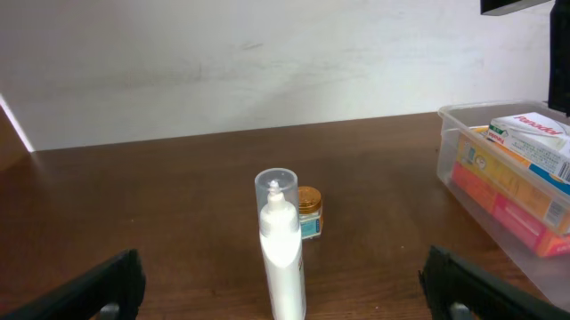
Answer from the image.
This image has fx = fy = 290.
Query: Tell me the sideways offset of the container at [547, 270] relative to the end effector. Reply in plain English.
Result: Just about 22.7 centimeters right.
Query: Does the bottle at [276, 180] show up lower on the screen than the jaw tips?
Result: No.
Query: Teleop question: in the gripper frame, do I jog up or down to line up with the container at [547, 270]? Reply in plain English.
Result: It's down.
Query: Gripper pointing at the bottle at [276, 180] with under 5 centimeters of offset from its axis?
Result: yes
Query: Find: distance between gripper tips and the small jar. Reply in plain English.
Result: 22.4 centimeters, roughly.
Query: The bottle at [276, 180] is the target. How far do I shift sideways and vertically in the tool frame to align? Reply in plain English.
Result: It's 0.5 centimeters left and 2.4 centimeters down.
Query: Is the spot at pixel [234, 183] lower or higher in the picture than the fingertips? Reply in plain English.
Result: In the picture, the spot at pixel [234, 183] appears higher than the fingertips.
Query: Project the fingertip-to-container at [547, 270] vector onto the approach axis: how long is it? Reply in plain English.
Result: Roughly 11.1 centimeters.
